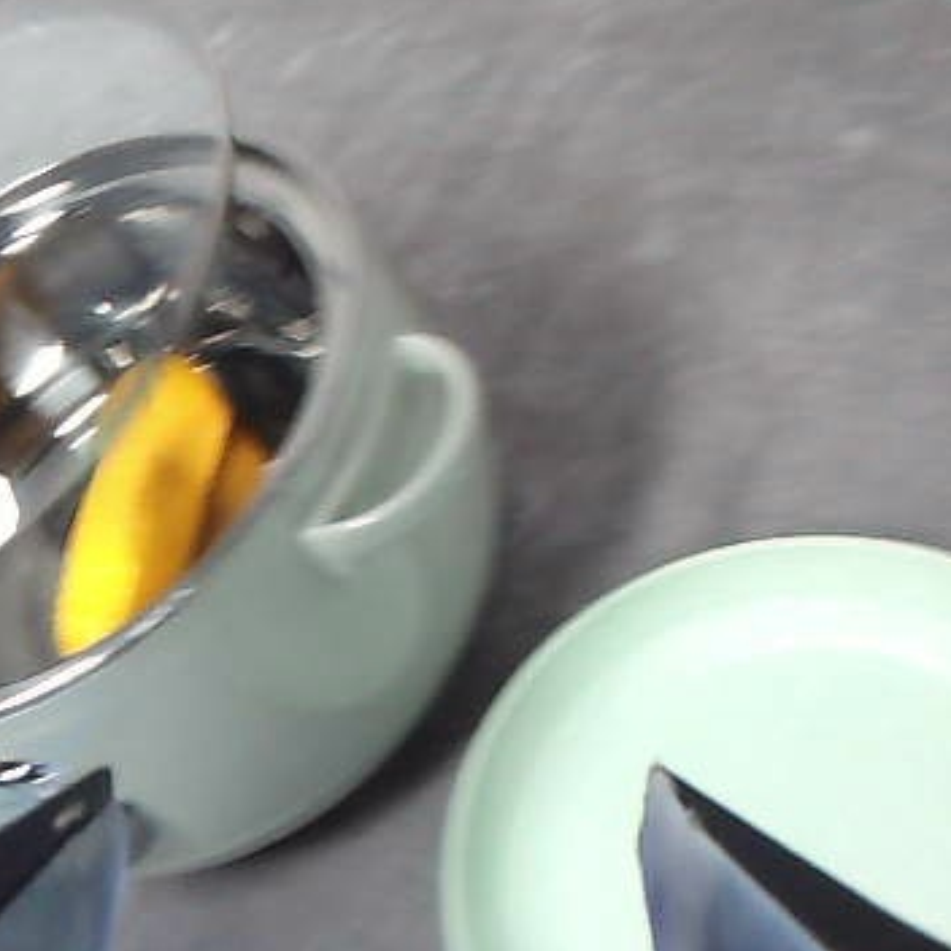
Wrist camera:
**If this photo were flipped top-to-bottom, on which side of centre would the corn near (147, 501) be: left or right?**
left

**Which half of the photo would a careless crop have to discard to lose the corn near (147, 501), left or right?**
left

